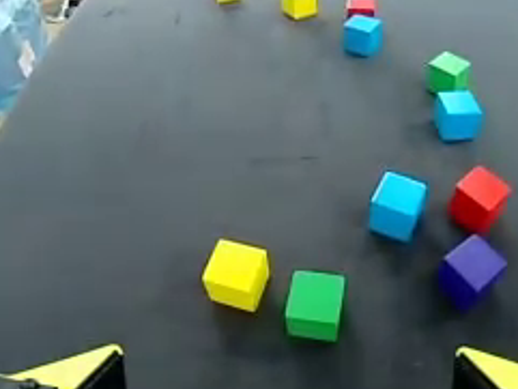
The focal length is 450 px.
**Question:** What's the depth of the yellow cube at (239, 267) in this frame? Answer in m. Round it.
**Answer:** ~0.26 m

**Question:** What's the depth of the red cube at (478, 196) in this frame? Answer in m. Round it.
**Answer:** ~0.29 m

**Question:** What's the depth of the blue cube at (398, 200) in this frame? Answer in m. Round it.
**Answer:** ~0.29 m

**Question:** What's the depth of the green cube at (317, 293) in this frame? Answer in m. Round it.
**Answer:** ~0.25 m

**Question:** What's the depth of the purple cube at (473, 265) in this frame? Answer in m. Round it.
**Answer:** ~0.25 m

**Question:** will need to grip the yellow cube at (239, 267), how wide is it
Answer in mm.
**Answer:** ~36 mm

